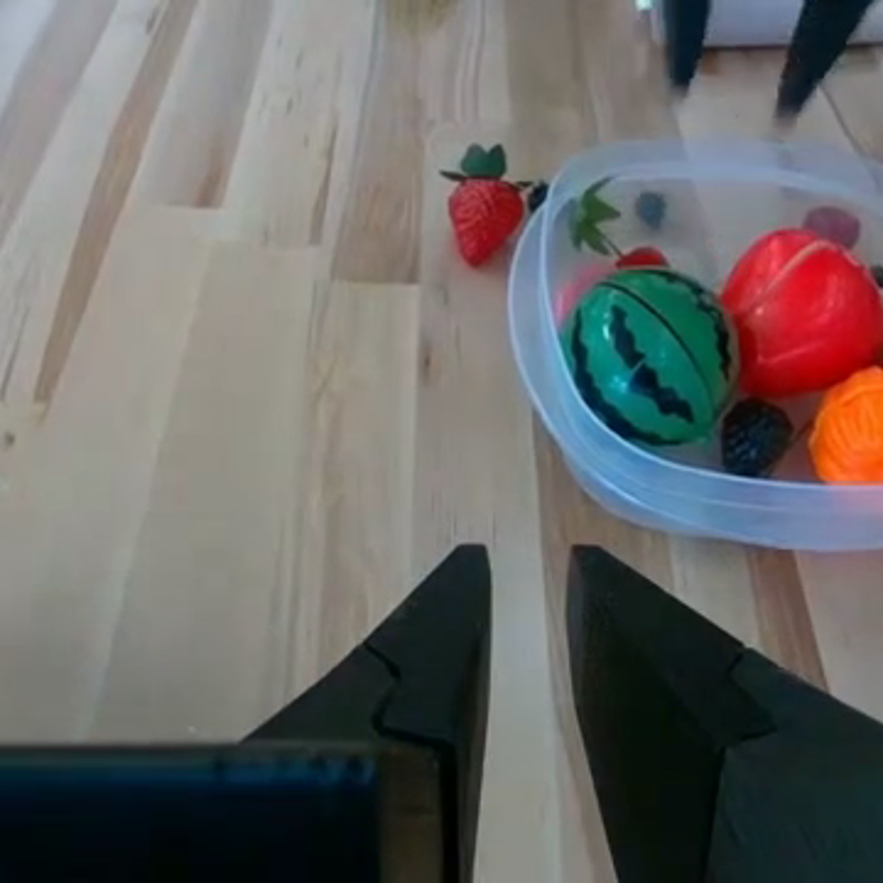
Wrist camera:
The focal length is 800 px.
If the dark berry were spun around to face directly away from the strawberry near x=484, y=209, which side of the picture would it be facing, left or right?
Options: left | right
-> right
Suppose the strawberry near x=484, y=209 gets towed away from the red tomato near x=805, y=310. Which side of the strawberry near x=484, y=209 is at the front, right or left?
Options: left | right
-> left
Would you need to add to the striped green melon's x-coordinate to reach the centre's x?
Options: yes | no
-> no
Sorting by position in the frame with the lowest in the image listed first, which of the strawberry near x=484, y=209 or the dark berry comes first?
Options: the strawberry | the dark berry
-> the dark berry
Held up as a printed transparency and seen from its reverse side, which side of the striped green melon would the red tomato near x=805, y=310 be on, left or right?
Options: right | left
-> left
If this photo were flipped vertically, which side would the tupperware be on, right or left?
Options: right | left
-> right
